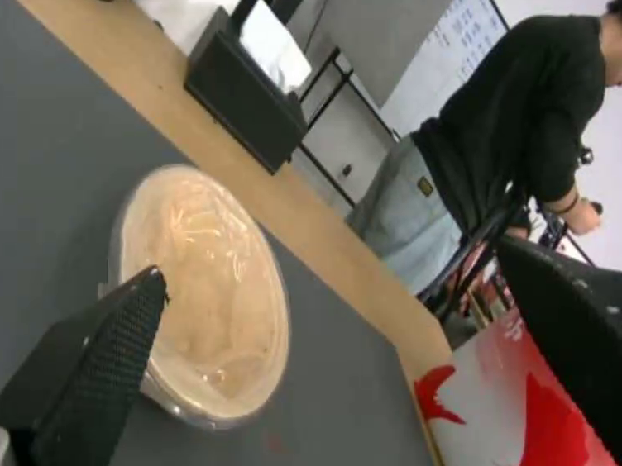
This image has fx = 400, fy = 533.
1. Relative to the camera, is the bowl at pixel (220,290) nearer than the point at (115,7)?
yes
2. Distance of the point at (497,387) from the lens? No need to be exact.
Looks like 56 centimetres.
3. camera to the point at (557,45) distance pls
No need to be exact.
The camera is 114 centimetres from the point at (557,45).
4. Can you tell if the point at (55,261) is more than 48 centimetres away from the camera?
no
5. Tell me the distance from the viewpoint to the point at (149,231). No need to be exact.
Roughly 29 centimetres.
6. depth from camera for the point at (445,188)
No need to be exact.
Maybe 130 centimetres.
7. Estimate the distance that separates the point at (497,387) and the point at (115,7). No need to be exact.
My estimate is 69 centimetres.
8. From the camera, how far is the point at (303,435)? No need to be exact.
39 centimetres from the camera.
